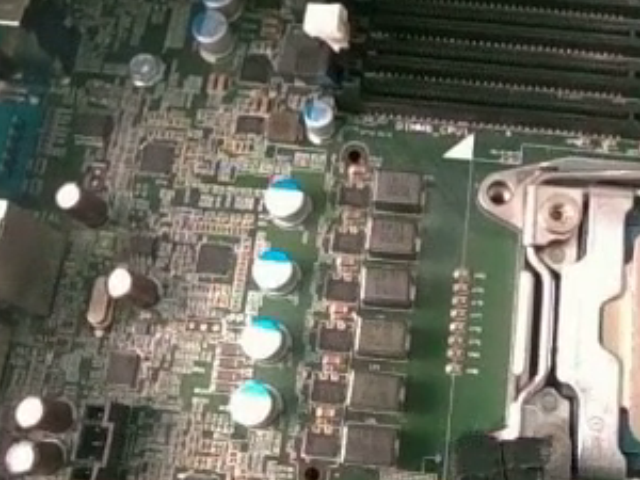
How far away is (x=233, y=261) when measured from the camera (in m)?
0.183

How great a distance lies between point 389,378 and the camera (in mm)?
167

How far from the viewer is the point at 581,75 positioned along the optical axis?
0.182m

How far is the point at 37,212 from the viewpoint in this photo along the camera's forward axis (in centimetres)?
18.9

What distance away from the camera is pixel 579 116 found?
18.1 cm

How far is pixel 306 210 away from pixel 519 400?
0.058m

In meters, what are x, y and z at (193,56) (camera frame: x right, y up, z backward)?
(-0.029, 0.042, -0.196)

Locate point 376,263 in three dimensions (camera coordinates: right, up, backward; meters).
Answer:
(0.012, -0.005, -0.177)

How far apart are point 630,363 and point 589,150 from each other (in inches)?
1.86

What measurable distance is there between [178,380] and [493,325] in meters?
0.064

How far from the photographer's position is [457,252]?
178mm

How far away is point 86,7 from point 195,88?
0.034 m

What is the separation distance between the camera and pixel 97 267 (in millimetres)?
186

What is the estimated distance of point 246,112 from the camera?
0.191m

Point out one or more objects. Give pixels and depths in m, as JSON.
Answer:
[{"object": "cpu cover", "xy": [589, 336], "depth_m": 0.164}, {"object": "green motherboard", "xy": [218, 165], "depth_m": 0.189}]
